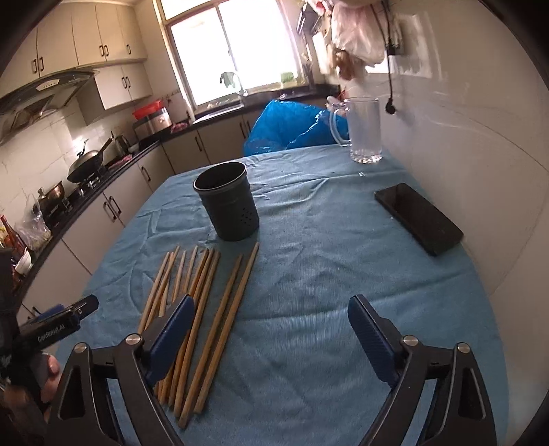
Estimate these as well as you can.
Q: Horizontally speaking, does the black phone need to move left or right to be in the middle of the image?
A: left
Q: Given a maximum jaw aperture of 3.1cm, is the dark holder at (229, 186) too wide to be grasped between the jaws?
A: yes
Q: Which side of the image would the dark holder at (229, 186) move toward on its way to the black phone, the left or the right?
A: right
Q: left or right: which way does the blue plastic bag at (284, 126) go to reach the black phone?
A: right
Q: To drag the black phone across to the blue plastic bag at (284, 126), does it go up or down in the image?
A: up
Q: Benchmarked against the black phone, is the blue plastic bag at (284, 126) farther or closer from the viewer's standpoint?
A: farther
